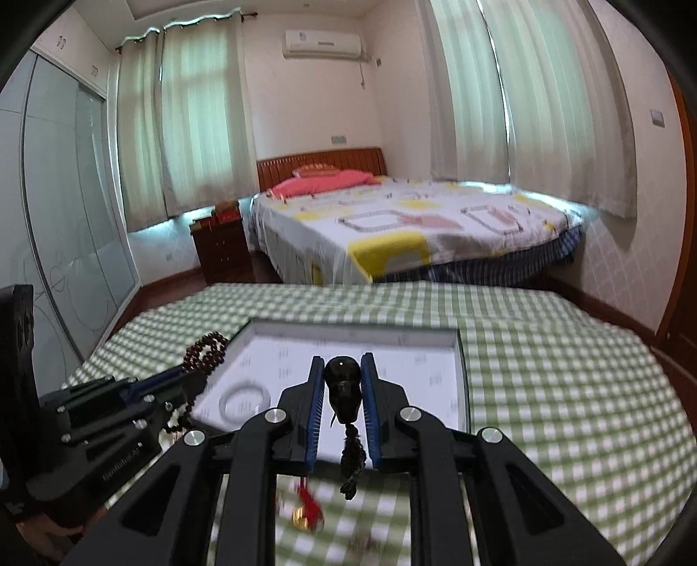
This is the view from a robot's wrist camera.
So how far away from us is the spot at pixel (191, 293) in this picture?
A. 3.93 metres
B. 2.00 metres
=> B. 2.00 metres
How much farther away does the spot at pixel (306, 284) sit than the black glossy pendant seen at (343, 383)?
A. 1.40 metres
B. 0.31 metres
C. 0.85 metres
D. 0.51 metres
=> C. 0.85 metres
how about the spot at pixel (443, 184), is it farther than 4 metres from the camera
A. No
B. Yes
=> A. No
